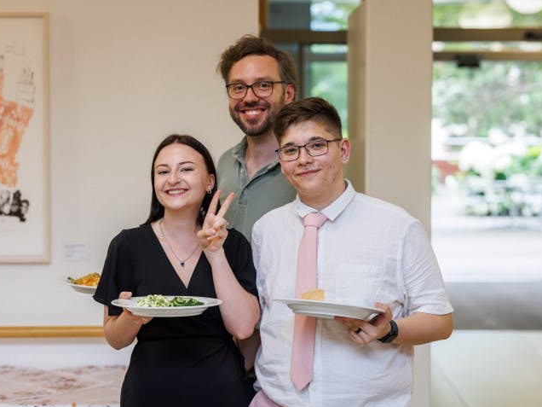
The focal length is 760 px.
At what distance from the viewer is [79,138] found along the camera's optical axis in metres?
3.59

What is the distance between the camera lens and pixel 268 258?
6.68 ft

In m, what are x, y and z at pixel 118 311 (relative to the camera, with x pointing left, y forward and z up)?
(0.40, 1.97, -0.28)

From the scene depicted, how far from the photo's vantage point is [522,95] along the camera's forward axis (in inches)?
390

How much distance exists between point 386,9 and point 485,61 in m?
4.81

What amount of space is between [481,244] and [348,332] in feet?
34.1

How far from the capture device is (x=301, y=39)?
6.54m

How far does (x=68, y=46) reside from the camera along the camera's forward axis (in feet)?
11.7

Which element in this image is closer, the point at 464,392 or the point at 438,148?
the point at 464,392

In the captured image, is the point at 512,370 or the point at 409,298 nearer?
the point at 409,298

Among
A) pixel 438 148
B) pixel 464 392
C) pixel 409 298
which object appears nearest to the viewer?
pixel 409 298

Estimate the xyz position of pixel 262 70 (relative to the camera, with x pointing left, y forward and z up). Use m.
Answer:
(0.03, 2.35, 0.41)

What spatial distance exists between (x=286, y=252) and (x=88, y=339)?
6.11 feet

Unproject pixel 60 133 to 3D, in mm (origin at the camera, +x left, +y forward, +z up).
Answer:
(986, 3588, 328)

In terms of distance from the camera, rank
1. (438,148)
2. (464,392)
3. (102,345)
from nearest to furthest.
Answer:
1. (102,345)
2. (464,392)
3. (438,148)

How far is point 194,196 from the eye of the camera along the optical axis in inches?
79.8

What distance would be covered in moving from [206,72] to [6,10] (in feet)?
3.18

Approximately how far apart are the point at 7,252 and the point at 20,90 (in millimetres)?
756

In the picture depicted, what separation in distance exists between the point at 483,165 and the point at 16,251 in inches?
335

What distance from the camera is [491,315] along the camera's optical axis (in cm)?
752

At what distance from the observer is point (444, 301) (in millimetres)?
1899

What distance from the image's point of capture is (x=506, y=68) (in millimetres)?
9976

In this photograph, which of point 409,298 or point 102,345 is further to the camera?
point 102,345
